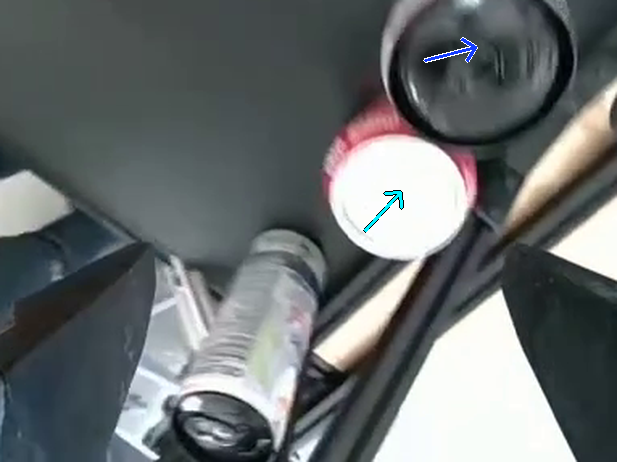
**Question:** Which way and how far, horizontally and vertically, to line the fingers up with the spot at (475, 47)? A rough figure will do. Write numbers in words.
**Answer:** right: fifty millimetres, up: thirty-eight millimetres

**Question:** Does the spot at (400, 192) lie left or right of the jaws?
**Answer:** right

